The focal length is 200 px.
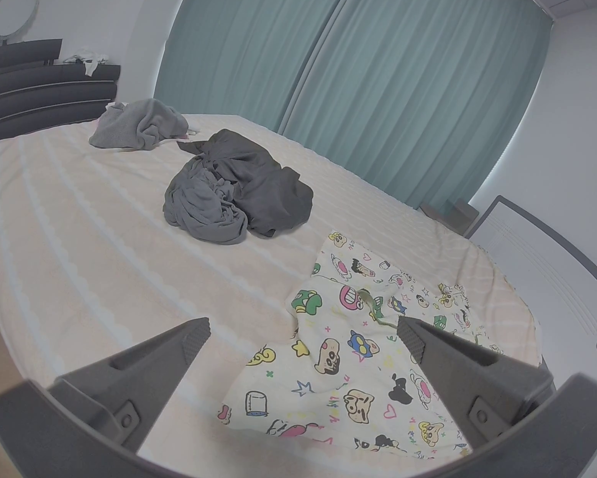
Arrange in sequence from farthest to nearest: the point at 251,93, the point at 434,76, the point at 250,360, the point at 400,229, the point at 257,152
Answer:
the point at 251,93
the point at 434,76
the point at 400,229
the point at 257,152
the point at 250,360

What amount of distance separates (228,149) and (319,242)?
315 mm

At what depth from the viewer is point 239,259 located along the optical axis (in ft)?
1.037

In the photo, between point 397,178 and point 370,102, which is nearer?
point 370,102

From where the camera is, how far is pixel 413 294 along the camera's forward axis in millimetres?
422

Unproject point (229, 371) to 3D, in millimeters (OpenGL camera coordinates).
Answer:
(-73, -143, -186)

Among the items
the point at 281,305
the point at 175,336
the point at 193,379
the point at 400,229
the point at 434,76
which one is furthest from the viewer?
the point at 434,76

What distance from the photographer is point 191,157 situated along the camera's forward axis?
0.504 metres

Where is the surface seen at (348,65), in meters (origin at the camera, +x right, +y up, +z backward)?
(0.369, 1.286, -1.139)

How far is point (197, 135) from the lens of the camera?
25.96 inches

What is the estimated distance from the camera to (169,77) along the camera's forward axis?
145.5 cm

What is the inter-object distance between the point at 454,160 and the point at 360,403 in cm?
182.1

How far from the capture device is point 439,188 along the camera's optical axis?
4.726 feet

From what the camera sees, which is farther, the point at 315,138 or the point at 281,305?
the point at 315,138

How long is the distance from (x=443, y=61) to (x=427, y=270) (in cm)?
157.8

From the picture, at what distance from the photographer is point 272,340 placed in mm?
236

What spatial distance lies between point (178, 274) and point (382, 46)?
1804mm

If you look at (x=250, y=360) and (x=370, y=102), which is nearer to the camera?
(x=250, y=360)

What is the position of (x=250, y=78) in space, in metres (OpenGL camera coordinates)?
(-0.420, 1.350, -1.351)

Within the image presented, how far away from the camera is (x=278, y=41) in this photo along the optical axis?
113.4 centimetres

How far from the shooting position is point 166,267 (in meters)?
0.243

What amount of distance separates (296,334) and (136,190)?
0.386 meters

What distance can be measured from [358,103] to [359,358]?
63.67 inches
